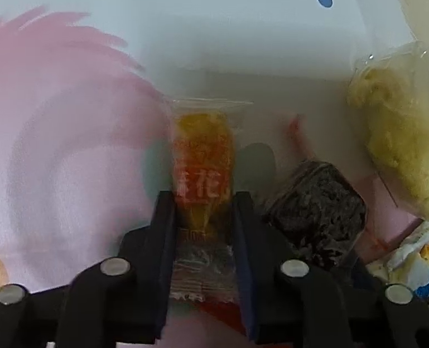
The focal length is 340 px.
The image puts the orange snack packet at pixel (203, 168) at a depth of 11.8 cm.
In camera coordinates, the dark brown snack at pixel (315, 213) has a depth of 13.5 cm.
The orange snack packet at pixel (203, 168) lies at a distance from the dark brown snack at pixel (315, 213) of about 5.1 cm.
In camera coordinates, the point at (181, 196) has a depth of 11.8 cm.
Judging by eye, the point at (344, 231) is 13.7 cm from the camera.
The z-distance from the camera to the point at (20, 4) is 11.8 cm.
The point at (117, 209) appears at a camera distance of 13.0 cm.
The range from the camera to the point at (267, 39) is 15.3 cm.
